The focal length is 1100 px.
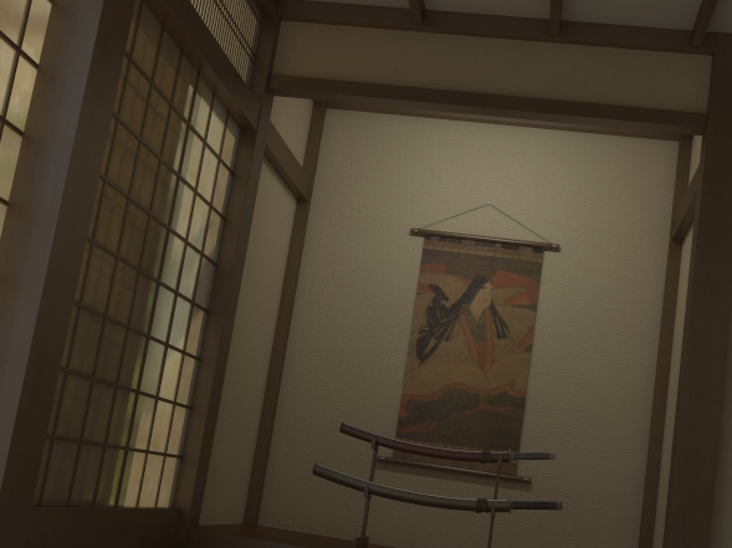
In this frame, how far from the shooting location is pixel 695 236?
5.48 m

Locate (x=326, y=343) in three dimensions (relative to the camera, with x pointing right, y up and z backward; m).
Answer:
(-0.25, -0.45, -7.06)

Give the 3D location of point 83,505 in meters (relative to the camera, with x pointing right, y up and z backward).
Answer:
(-1.13, -0.93, -4.44)

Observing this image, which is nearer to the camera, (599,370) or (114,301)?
(114,301)

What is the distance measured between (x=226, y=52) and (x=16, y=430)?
8.37 feet

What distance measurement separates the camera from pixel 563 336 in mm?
6845

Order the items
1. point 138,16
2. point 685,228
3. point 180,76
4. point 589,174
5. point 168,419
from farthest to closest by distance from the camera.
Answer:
point 589,174 > point 685,228 > point 168,419 > point 180,76 > point 138,16

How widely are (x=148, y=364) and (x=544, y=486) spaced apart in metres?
2.81

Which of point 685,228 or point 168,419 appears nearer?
point 168,419

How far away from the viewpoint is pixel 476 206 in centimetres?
710

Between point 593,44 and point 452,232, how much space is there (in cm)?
172

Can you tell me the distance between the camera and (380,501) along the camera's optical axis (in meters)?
6.80

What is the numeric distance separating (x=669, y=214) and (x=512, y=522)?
2152mm

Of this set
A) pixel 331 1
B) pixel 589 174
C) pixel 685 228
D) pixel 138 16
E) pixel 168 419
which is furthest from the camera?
pixel 589 174

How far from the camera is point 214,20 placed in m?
5.29

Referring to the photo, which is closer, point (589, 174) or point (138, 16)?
point (138, 16)

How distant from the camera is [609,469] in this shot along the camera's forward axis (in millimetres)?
6636

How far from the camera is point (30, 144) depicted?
3.79 meters

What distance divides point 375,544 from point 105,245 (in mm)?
3114

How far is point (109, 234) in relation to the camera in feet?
14.4

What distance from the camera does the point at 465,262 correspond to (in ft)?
23.0

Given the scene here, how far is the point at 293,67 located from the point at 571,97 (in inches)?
59.2

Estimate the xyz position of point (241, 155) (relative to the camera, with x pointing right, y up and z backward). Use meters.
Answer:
(-0.66, 0.63, -5.87)
